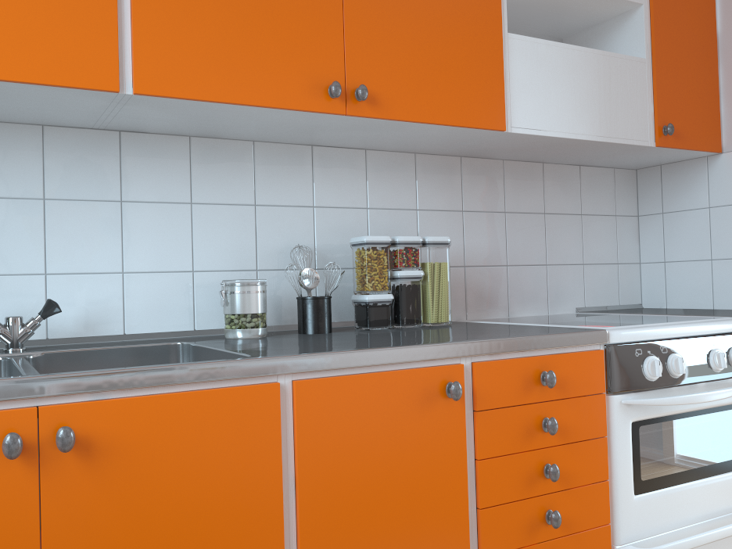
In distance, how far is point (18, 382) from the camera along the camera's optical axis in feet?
3.43

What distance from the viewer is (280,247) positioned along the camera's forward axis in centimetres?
200

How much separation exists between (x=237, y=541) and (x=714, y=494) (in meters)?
1.35

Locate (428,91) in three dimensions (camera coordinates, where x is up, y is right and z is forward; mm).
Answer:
(484, 164, 1845)

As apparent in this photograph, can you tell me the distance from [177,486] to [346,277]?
3.42 feet

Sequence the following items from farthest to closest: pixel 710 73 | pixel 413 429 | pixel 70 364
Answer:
pixel 710 73 > pixel 70 364 > pixel 413 429

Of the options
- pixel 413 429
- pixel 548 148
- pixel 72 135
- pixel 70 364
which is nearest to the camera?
pixel 413 429

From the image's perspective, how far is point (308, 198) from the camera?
81.0 inches

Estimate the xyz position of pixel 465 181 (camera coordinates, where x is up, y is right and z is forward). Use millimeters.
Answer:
(316, 336, 2361)

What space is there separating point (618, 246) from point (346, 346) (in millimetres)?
1676

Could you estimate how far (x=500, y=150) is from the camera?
7.48 feet

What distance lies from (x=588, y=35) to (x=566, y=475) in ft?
5.31

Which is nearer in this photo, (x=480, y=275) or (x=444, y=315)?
(x=444, y=315)

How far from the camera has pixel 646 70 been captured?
2313 mm

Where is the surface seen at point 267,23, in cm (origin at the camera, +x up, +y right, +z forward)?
(59, -23, 161)

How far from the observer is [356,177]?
214 cm

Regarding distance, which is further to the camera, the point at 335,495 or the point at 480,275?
the point at 480,275

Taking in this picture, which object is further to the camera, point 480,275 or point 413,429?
point 480,275

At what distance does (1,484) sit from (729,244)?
2.36 metres

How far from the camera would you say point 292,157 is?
6.67 ft

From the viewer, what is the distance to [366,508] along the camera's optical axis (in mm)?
1355

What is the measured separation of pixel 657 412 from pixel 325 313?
34.7 inches

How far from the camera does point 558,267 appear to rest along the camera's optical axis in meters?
2.57
